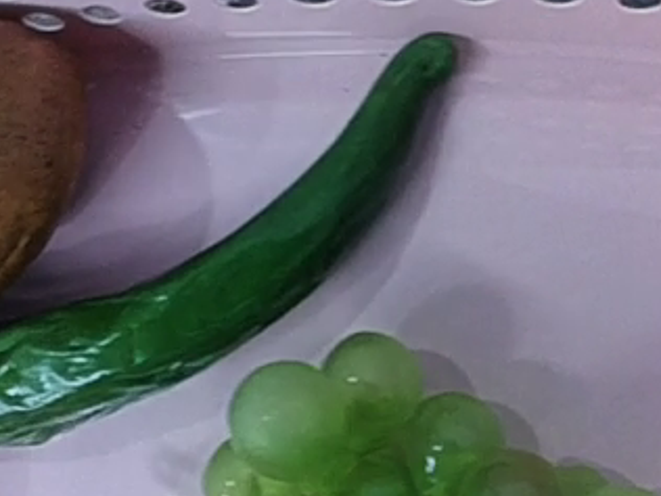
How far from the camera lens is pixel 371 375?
0.120 metres

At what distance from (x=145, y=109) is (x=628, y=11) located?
0.102 metres

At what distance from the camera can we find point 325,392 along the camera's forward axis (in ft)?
0.368

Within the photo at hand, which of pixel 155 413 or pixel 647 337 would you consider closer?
pixel 647 337

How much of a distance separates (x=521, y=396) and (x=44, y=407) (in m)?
0.091

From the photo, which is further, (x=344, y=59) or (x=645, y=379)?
(x=344, y=59)

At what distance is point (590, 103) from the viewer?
133 mm

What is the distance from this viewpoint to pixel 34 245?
130 millimetres

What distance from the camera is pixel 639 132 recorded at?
131 millimetres

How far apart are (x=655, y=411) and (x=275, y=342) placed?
3.00 inches

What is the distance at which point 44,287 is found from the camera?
15.7cm

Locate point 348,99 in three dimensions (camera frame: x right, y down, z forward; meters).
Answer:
(0.003, -0.030, 0.145)

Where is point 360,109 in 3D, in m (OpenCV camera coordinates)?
(0.005, -0.026, 0.134)

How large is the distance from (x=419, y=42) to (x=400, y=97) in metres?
0.013

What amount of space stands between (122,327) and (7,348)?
1.02 inches

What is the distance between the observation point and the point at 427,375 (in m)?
0.135

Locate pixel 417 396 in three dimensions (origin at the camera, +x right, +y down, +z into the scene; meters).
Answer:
(0.015, 0.026, 0.122)

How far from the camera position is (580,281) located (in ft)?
0.428

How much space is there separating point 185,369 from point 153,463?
0.032m

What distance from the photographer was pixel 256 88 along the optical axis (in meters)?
0.150
